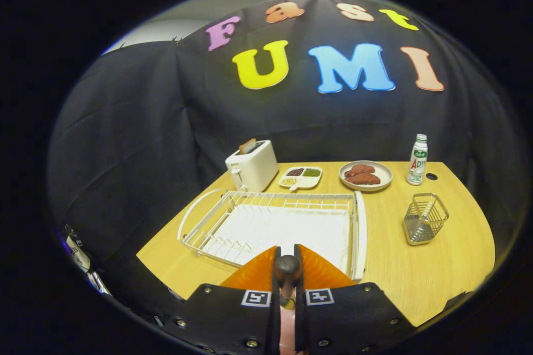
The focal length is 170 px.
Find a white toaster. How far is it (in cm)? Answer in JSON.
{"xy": [251, 167], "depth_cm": 55.4}
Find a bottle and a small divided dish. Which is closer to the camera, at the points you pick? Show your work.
Bottle: at (419, 151), depth ≈ 40.4 cm
Small divided dish: at (301, 177), depth ≈ 64.9 cm
Comparison: 40.4 < 64.9
Closer: bottle
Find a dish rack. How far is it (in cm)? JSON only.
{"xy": [256, 220], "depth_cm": 46.3}
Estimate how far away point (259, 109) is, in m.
0.726
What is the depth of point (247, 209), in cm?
51.8
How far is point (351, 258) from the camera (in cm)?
28.3
